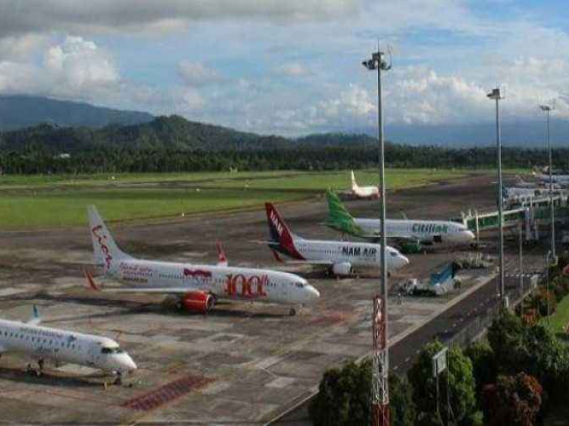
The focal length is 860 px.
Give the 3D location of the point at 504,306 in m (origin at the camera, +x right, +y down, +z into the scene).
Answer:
(13.40, 5.69, 52.32)

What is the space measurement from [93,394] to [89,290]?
1213 inches

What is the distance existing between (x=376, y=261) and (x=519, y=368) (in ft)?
137

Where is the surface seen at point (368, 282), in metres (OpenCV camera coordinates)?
(7.45, 6.20, 76.50)

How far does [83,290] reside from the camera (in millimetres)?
73123

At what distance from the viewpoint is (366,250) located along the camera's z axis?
78.4 metres

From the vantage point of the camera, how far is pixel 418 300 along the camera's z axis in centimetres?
6708

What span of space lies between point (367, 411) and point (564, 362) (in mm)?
11303

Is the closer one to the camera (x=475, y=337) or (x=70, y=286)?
(x=475, y=337)

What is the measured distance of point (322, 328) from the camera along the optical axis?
5724 centimetres

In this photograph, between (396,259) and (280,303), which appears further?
(396,259)

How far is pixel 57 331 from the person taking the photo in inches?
1800

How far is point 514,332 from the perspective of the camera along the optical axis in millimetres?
37608

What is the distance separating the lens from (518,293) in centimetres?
6802

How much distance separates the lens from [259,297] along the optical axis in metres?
60.9

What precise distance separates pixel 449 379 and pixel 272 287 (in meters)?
28.4

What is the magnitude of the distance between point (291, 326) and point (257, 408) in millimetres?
17909

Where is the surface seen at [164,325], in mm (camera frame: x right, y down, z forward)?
(-8248, 7691, 58721)

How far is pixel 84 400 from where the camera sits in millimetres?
41584

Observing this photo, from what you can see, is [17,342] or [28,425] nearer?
[28,425]

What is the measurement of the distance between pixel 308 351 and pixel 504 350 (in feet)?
53.8

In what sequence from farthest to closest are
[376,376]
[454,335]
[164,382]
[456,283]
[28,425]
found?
[456,283] > [454,335] > [164,382] > [28,425] > [376,376]

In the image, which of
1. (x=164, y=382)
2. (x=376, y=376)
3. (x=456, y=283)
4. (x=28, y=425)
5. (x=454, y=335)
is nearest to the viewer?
(x=376, y=376)
